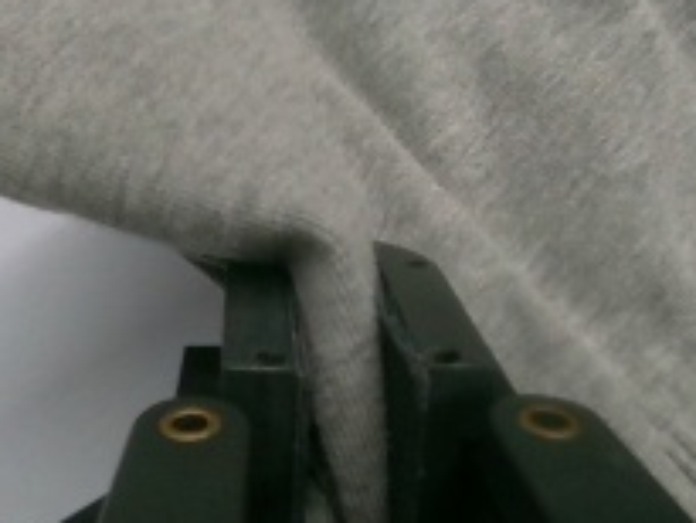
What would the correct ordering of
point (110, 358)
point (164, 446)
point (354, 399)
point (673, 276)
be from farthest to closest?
point (110, 358)
point (673, 276)
point (354, 399)
point (164, 446)

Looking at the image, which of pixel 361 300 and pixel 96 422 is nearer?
pixel 361 300

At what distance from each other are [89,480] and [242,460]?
0.121 meters

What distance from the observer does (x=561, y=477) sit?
2.54 inches

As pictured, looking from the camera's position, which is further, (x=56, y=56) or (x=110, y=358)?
(x=110, y=358)

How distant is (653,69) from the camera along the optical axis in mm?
161

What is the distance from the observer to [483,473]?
0.072m

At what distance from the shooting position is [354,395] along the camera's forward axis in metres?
0.087

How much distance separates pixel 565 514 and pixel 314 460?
3.5 cm

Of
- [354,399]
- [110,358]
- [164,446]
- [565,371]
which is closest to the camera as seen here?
[164,446]

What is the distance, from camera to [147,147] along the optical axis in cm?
8.1

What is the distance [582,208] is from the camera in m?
0.150

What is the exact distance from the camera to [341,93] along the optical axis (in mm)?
106

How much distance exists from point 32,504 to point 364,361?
11.5cm

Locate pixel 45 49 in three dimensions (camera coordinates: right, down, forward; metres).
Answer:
(-0.036, -0.025, 0.083)

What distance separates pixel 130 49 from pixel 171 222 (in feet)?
0.076

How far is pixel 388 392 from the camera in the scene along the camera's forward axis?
87mm

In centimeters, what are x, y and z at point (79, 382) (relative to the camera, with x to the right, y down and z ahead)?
(-6.8, 3.0, 17.9)

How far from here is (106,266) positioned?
0.197m

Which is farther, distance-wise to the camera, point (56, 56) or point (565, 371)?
point (565, 371)

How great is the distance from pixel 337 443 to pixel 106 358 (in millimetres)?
115

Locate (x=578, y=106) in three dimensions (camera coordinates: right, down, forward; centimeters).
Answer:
(4.3, -3.0, 14.8)

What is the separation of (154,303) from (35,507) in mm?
59
